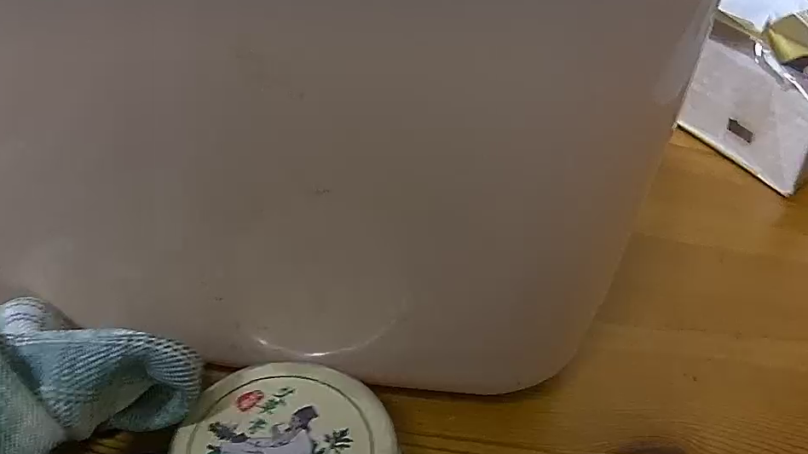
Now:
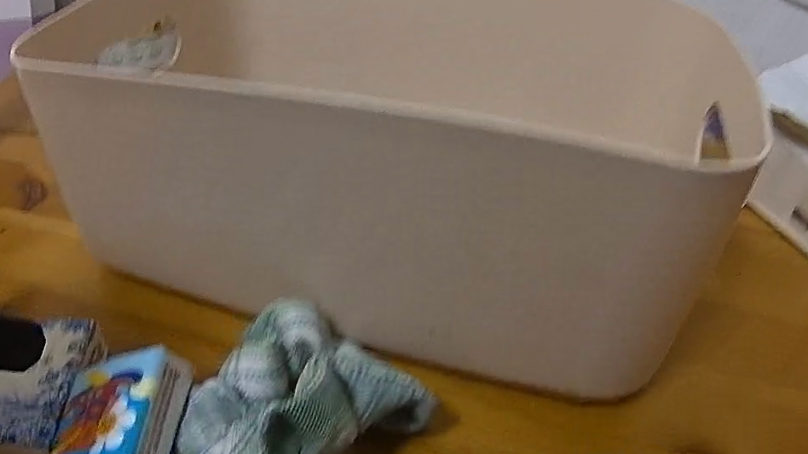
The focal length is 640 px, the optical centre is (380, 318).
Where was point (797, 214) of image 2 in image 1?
[734, 126]
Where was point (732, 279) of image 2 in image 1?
[666, 208]
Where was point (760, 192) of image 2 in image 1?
[691, 102]
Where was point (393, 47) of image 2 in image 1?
out of view
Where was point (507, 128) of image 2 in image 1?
out of view
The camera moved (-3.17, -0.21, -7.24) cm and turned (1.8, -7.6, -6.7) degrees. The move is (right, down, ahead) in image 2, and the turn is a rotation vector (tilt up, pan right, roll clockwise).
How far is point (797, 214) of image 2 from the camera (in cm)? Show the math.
In image 1: (734, 126)
Lens distortion: too large to triangulate
Depth by eye ≈ 31.5 cm
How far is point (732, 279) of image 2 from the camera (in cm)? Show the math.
In image 1: (666, 208)
Lens distortion: too large to triangulate
Depth by eye ≈ 29.9 cm
